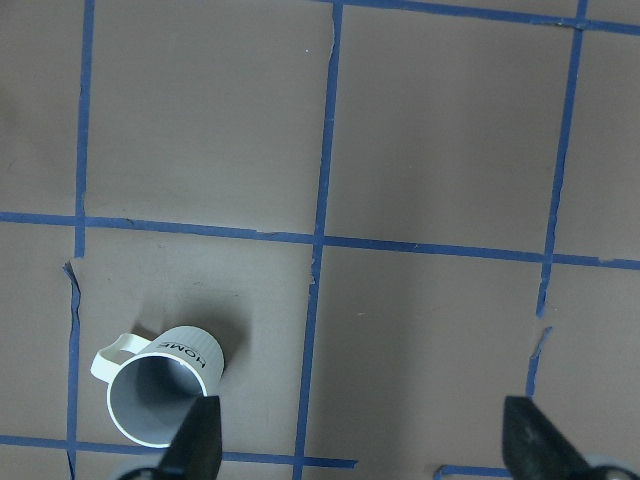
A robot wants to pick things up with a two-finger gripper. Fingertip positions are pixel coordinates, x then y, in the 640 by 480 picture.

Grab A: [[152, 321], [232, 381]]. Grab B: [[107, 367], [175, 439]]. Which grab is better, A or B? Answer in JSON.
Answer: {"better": "B", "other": "slips"}

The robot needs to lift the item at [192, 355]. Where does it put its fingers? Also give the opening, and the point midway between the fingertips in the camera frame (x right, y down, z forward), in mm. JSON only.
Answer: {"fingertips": [[109, 366], [184, 432]], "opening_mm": 90, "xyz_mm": [-158, 142, 418]}

